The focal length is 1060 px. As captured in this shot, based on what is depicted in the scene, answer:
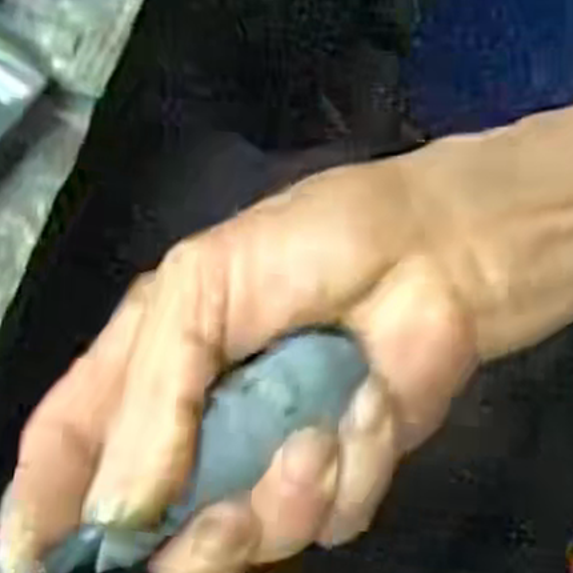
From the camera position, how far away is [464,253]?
0.240 metres

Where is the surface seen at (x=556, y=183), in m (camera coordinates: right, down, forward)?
(0.064, -0.024, 0.255)

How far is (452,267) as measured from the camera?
237mm

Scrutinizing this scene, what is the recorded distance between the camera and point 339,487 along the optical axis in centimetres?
22.1

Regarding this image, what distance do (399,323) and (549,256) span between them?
4.4 cm

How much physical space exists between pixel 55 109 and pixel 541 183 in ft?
0.430

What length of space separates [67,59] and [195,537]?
14.8 cm

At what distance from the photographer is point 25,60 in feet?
0.929

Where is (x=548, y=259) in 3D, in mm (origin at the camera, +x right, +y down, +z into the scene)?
(61, -6, 250)

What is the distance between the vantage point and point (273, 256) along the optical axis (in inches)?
8.83

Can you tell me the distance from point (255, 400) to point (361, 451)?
0.081ft

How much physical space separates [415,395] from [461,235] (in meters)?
0.038

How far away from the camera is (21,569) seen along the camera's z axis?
222mm

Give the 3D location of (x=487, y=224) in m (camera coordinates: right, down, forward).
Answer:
(0.046, -0.014, 0.245)

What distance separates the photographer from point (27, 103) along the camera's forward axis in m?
0.280

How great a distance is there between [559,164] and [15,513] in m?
0.150

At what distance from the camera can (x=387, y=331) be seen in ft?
0.755

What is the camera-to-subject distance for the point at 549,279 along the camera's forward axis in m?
0.249
